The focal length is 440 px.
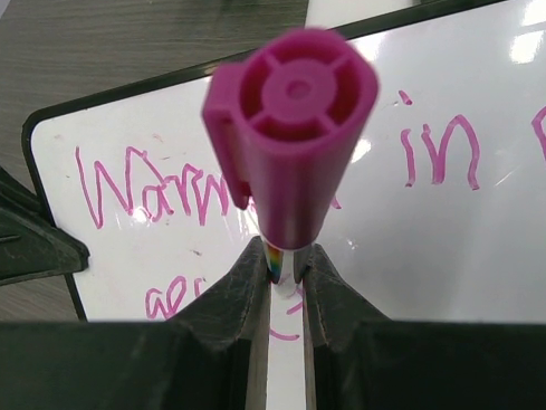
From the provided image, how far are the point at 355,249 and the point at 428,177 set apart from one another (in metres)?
0.04

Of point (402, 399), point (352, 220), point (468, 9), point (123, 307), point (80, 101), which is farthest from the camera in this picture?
point (123, 307)

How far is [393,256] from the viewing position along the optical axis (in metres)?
0.17

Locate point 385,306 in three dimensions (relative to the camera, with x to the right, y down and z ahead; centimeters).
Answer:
(4.6, 4.1, 17.5)

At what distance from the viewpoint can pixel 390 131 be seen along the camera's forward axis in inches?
6.27

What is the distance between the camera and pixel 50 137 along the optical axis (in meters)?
0.22

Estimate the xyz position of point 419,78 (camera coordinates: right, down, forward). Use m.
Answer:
(0.051, -0.044, 0.150)

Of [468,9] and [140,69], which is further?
[140,69]

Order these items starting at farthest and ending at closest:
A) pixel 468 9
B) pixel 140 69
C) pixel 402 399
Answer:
pixel 140 69 > pixel 468 9 > pixel 402 399

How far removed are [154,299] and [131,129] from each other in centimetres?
8.7

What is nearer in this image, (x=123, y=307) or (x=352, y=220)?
(x=352, y=220)

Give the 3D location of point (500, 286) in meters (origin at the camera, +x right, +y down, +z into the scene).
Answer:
(0.084, 0.030, 0.156)

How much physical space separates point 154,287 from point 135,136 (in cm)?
7.6

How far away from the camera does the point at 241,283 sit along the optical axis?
4.04 inches

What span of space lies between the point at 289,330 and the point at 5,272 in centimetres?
15.7

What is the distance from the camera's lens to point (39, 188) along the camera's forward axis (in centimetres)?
23.7

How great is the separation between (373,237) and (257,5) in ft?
0.98

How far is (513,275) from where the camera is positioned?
15.4 cm

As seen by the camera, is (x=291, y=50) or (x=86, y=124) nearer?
(x=291, y=50)

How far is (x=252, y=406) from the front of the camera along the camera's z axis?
0.241 feet

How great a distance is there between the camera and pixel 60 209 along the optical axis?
23.5 cm

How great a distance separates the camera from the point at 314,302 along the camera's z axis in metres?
0.09

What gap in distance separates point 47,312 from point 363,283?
12.17 inches
